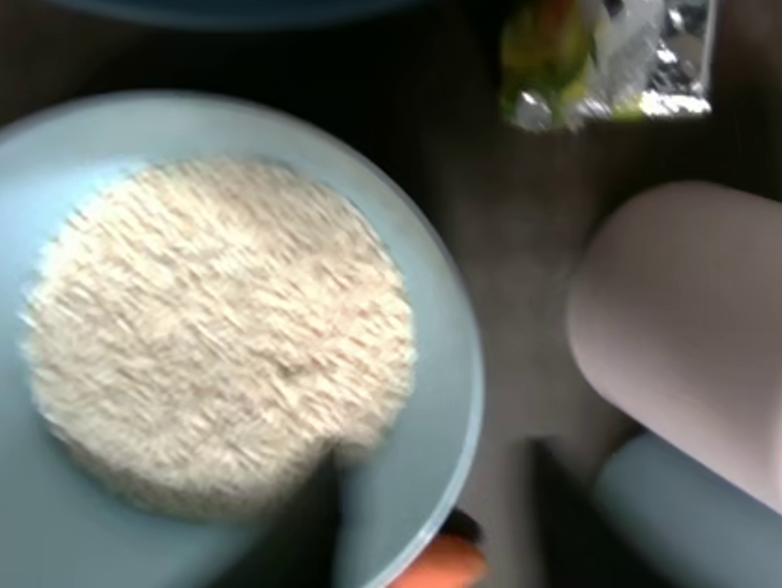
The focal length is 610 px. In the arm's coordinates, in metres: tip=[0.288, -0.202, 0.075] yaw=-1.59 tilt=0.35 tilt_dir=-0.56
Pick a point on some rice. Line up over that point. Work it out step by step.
Rice: at (217, 347)
Spot straight below the gripper: (387, 343)
Error right in the image ≈ -0.043 m
Error up in the image ≈ 0.000 m
Image right, in the arm's axes = (cos(yaw), sin(yaw)) = (cos(-1.59), sin(-1.59)) = (-0.019, -1.000)
Image up, in the arm's axes = (-sin(yaw), cos(yaw)) = (1.000, -0.019)
Move = error right × image right + error up × image up = -0.043 × (-0.019, -1.000) + 0.000 × (1.000, -0.019) = (0.001, 0.043) m
Target = tip + move = (0.288, -0.202) + (0.001, 0.043) = (0.289, -0.159) m
Distance to move = √(0.001² + 0.043²) = 0.043 m
Lined up before the move (within 0.02 m)? 0.043 ≥ 0.02, so no
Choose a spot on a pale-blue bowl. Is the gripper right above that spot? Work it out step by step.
Pale-blue bowl: at (6, 514)
Spot straight below the gripper: (387, 343)
Error right in the image ≈ -0.086 m
Error up in the image ≈ -0.032 m
Image right, in the arm's axes = (cos(yaw), sin(yaw)) = (cos(-1.59), sin(-1.59)) = (-0.019, -1.000)
Image up, in the arm's axes = (-sin(yaw), cos(yaw)) = (1.000, -0.019)
Move = error right × image right + error up × image up = -0.086 × (-0.019, -1.000) + (-0.032) × (1.000, -0.019) = (-0.030, 0.087) m
Target = tip + move = (0.288, -0.202) + (-0.030, 0.087) = (0.258, -0.115) m
Distance to move = √((-0.030)² + 0.087²) = 0.092 m
Lined up (within 0.02 m)? 0.092 ≥ 0.02, so no
